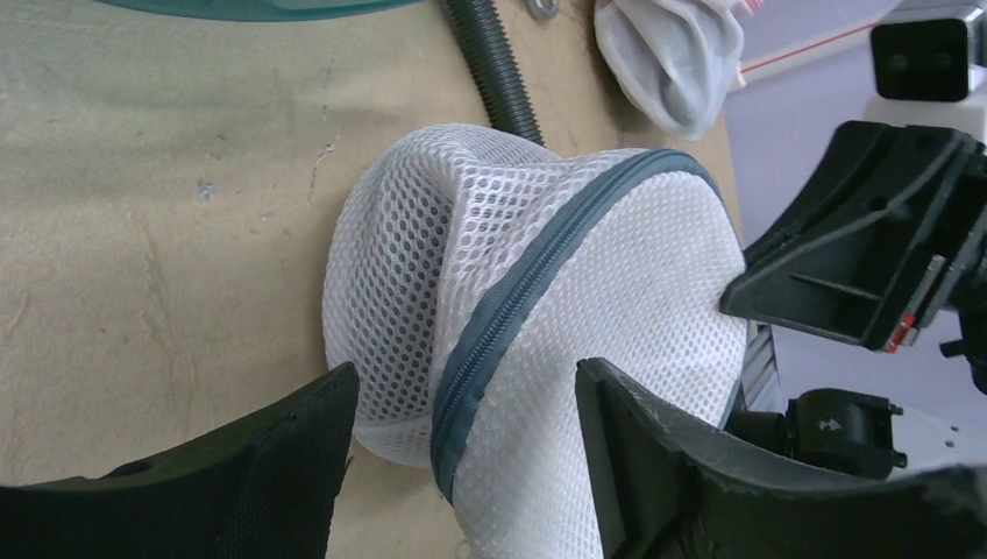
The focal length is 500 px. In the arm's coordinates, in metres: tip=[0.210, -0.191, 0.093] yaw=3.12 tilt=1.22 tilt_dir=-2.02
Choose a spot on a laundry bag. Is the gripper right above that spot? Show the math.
Laundry bag: pixel (525, 261)
Where the gripper would land: (474, 368)
Offset right in the picture: about -0.009 m, after correcting for the viewing angle (in raw pixels, the point is right of the landing spot)
Offset up in the picture: about 0.027 m
Picture right, in the arm's axes = (cos(yaw), sin(yaw)) = (cos(3.12), sin(3.12)) = (-1.000, 0.022)
Picture up, in the arm's axes = (-sin(yaw), cos(yaw)) = (-0.022, -1.000)
Move = offset right * picture right + offset up * picture up = -0.009 * (-1.000, 0.022) + 0.027 * (-0.022, -1.000) = (0.008, -0.027) m
New position = tip + move = (0.210, -0.191) + (0.008, -0.027) = (0.218, -0.218) m
Length of the move = sqrt(0.008^2 + (-0.027)^2) = 0.028 m
Lined up (within 0.02 m)? 0.028 >= 0.02, so no
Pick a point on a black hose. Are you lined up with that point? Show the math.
Black hose: pixel (477, 28)
Where the gripper would land: (474, 368)
Offset right in the picture: about 0.065 m
Offset up in the picture: about 0.187 m
Picture right, in the arm's axes = (cos(yaw), sin(yaw)) = (cos(3.12), sin(3.12)) = (-1.000, 0.022)
Picture up, in the arm's axes = (-sin(yaw), cos(yaw)) = (-0.022, -1.000)
Move = offset right * picture right + offset up * picture up = 0.065 * (-1.000, 0.022) + 0.187 * (-0.022, -1.000) = (-0.069, -0.186) m
New position = tip + move = (0.210, -0.191) + (-0.069, -0.186) = (0.141, -0.377) m
Length of the move = sqrt((-0.069)^2 + (-0.186)^2) = 0.198 m
Lined up (within 0.02 m)? 0.198 >= 0.02, so no
